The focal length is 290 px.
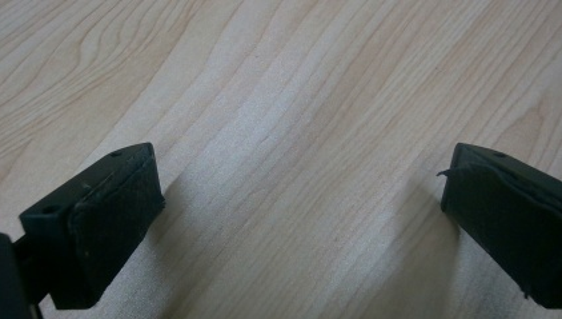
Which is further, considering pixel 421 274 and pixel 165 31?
pixel 165 31

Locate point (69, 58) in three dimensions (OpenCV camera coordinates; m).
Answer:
(-0.088, -0.042, 0.119)

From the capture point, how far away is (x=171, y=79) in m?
0.115

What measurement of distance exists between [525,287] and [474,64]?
9.2 cm

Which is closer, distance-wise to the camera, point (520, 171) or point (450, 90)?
point (520, 171)

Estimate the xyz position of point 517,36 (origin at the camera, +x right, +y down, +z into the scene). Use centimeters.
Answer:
(10.3, -5.3, 12.5)

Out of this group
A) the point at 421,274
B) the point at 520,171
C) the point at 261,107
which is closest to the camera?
the point at 520,171

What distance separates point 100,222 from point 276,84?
0.077 meters

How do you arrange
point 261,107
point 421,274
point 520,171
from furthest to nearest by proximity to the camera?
point 261,107, point 421,274, point 520,171

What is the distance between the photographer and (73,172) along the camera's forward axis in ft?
0.329

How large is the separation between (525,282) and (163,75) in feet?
0.421

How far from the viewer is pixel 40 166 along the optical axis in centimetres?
10.1

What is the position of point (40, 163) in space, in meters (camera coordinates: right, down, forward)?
(-0.085, 0.001, 0.101)

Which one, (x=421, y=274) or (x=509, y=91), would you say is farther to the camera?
(x=509, y=91)

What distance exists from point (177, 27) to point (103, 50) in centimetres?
3.2

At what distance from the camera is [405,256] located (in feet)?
0.293

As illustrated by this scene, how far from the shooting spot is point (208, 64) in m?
0.118

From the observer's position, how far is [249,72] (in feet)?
0.381

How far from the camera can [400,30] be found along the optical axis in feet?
0.412

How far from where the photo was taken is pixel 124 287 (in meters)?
0.086

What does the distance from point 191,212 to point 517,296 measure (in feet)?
0.337

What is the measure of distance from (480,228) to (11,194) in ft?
0.472

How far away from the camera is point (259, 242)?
91mm
